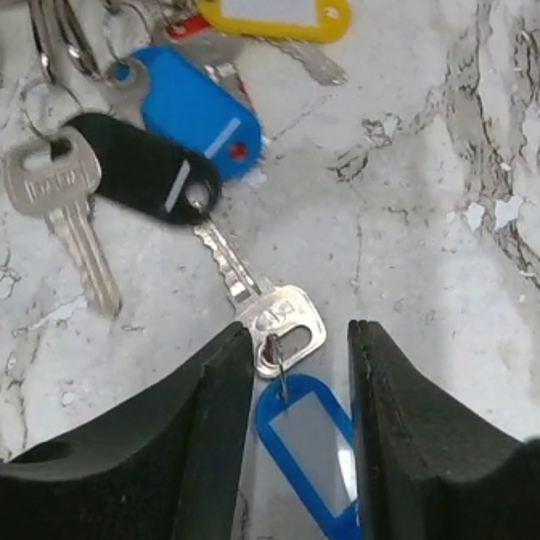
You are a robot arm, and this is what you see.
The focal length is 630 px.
Q1. how far left or right do the fingers have to go to be in line with the bare silver key at (55, 192)
(1) right: 68 millimetres
(2) left: 68 millimetres
A1. 2

Q2. What distance along the pointing axis separates the jaws from the blue tag at (187, 108)?
(1) 8 millimetres
(2) 16 millimetres
(3) 62 millimetres
(4) 32 millimetres
A2. 3

Q3. Lateral shift needed to align the end effector with the blue tag at (187, 108)?
(1) left: 32 millimetres
(2) right: 32 millimetres
A3. 1

Q4. can u tell if the yellow tag at (248, 0) is left or right of gripper
(1) left
(2) right
A4. 1

Q5. Along the tool's pointing axis, how far past the tip is the bare silver key at (55, 192)?
(1) 43 millimetres
(2) 90 millimetres
A5. 1

